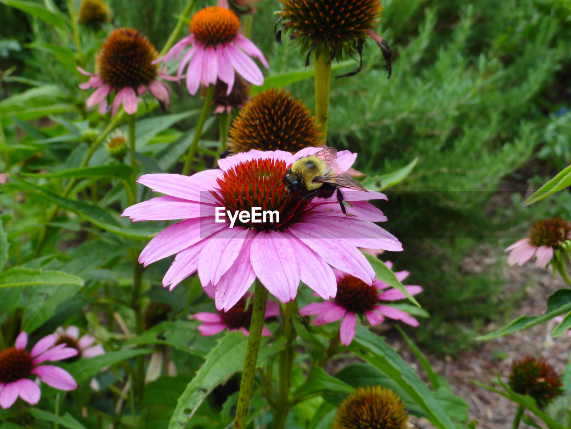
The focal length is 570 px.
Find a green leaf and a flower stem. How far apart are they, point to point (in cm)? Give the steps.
Green leaf: at (88, 172), depth ≈ 25.9 cm
Flower stem: at (322, 90), depth ≈ 23.4 cm
Difference across the image ≈ 11.0 cm
Depth difference = 25.9 − 23.4 = 2.5 cm
Straight-line distance = √(difference across the image² + depth difference²) = √(11.0² + 2.5²) = 11.3 cm
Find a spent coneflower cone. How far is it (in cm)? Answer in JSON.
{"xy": [274, 124], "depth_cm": 23.5}
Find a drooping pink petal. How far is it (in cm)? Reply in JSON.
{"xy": [275, 264], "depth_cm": 16.5}
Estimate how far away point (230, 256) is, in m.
0.166
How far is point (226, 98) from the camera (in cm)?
32.0
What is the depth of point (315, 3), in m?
0.225
